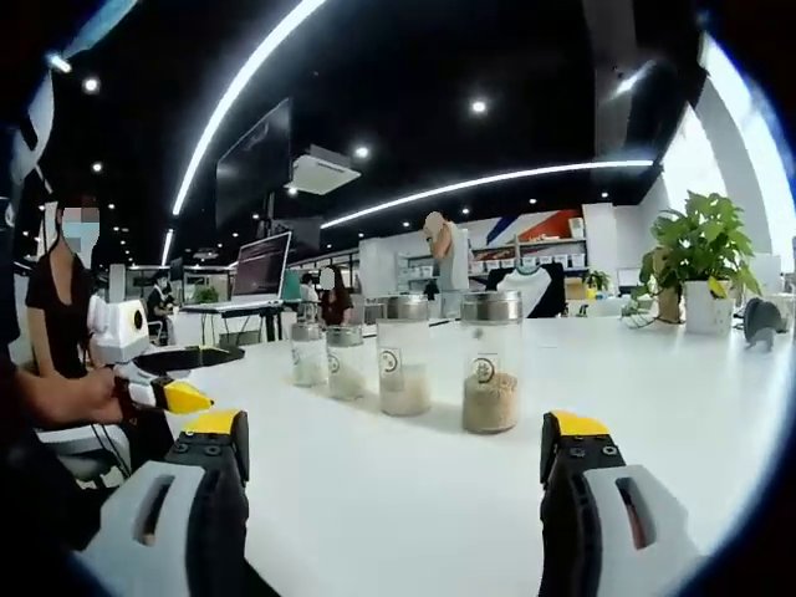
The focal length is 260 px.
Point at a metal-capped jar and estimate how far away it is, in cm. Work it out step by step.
Position in the image: (343, 338)
Endpoints: (328, 363), (362, 361)
Size in pixels = sqrt((362 - 328)**2 + (363 - 361)**2) = 34 px
Physical size ~ 4.0 cm
Distance from the camera = focal length * physical size / size in pixels = 260 * 4.0 / 34 = 30.6 cm
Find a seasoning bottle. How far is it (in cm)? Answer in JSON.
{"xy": [490, 314], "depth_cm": 19.3}
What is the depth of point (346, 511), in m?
0.113
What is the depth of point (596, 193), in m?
3.665
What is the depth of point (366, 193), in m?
4.623
